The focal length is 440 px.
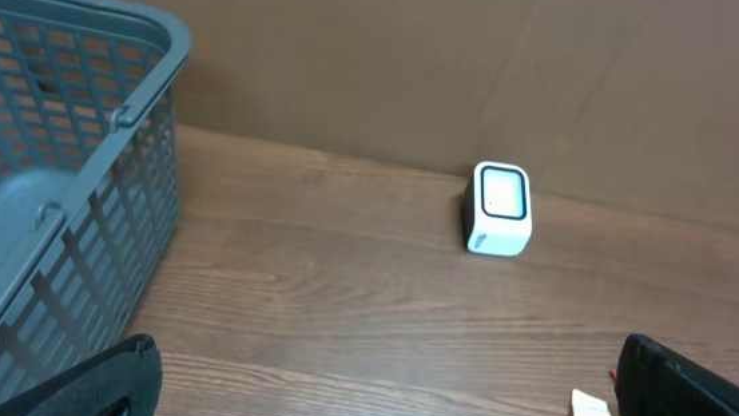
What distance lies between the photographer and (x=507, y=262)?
663 millimetres

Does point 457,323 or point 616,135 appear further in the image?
point 616,135

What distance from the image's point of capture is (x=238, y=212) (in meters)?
0.641

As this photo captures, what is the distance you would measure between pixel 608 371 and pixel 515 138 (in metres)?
0.656

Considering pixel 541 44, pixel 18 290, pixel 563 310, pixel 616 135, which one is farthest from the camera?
pixel 616 135

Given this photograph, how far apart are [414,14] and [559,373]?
0.508 meters

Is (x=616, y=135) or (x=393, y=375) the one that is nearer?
(x=393, y=375)

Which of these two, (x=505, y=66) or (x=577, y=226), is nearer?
(x=505, y=66)

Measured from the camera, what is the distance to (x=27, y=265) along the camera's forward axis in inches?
10.96

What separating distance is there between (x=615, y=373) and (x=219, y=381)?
19.16 inches

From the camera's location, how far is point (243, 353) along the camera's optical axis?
1.681ft

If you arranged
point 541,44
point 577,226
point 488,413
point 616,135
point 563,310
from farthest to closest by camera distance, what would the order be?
1. point 577,226
2. point 616,135
3. point 563,310
4. point 541,44
5. point 488,413

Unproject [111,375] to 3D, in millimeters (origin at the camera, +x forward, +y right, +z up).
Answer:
(80, -47, -30)

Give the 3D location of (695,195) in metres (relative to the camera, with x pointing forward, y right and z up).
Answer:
(0.742, 0.576, 0.021)

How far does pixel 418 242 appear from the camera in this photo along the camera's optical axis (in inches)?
25.96

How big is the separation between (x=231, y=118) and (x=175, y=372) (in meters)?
0.413

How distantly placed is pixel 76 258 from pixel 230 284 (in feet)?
0.774

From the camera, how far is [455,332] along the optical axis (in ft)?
1.884

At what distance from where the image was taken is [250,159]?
28.03 inches

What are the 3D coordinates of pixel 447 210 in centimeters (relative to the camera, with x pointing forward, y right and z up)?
(71.2, 12.8, -0.4)

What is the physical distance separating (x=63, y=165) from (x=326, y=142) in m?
0.384

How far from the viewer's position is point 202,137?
0.725 meters

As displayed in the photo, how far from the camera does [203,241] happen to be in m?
0.600
